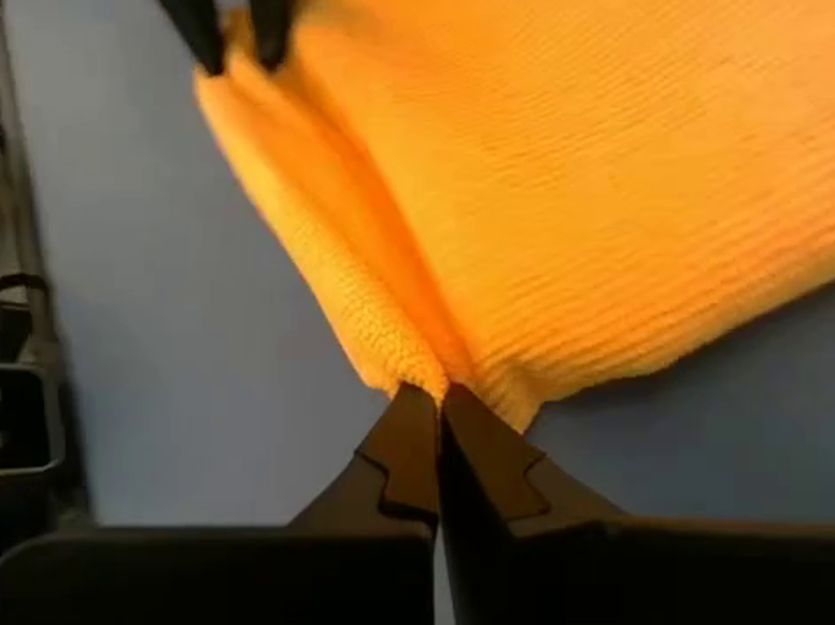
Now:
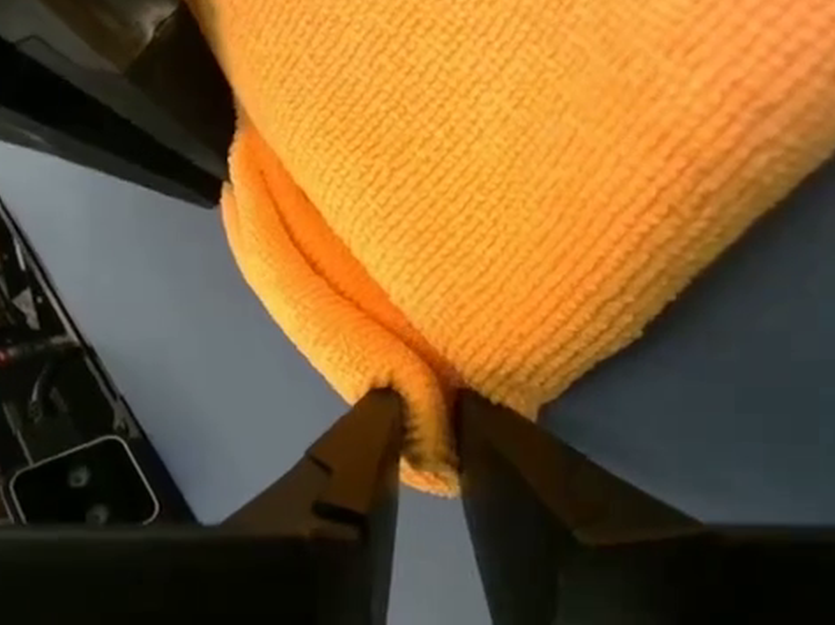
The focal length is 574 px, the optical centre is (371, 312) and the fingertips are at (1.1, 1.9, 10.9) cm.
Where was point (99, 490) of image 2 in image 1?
[0, 416]
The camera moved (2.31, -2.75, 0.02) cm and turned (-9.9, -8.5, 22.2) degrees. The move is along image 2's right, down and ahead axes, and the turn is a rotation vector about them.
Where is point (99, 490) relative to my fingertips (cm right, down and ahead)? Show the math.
Match in image 1: (0, 416)
Lens distortion: small
Corrected for the turn = (0, 416) rotated by (9.9, 8.5, -22.2) degrees = (159, 417)
Parallax in y = 417 - 490 = -73 px
Pixels from centre = 417 - 312 = 105 px
Depth = (focal length * move down - pixels from centre * move ahead) / parallax = (574 * (-2.75) - 105 * 0.02) / (-73) = (-1578.5 - 2.1) / (-73) = -1580.6 / (-73) = 21.7 cm
Right of the camera = (x - centre x) * depth / focal length = (99 - 371) * 21.7 / 574 = -10.3 cm
Down from the camera = (y - centre y) * depth / focal length = (490 - 312) * 21.7 / 574 = 6.7 cm
Offset = (right, down, depth) - fingertips = (-10.3, 6.7, 21.7) - (1.1, 1.9, 10.9) = (-11.4, 4.8, 10.8) cm
Would closing now pinch that exact spot? no
